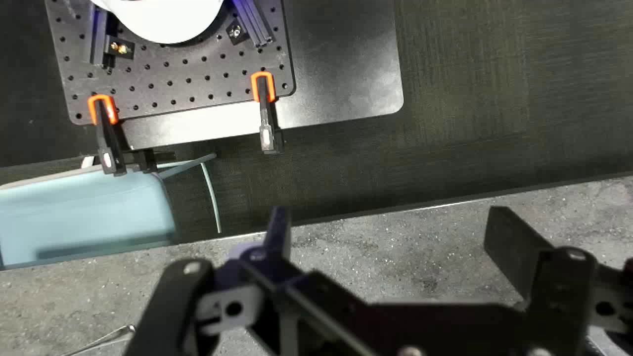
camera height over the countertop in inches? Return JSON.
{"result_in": 19.7}
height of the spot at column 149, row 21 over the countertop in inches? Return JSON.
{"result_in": 0.8}
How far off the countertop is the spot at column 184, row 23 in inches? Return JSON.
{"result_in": 0.7}
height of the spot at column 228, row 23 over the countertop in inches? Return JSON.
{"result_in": 0.0}
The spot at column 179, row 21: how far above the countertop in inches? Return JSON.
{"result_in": 0.7}
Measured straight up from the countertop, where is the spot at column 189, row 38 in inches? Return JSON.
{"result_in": 1.0}
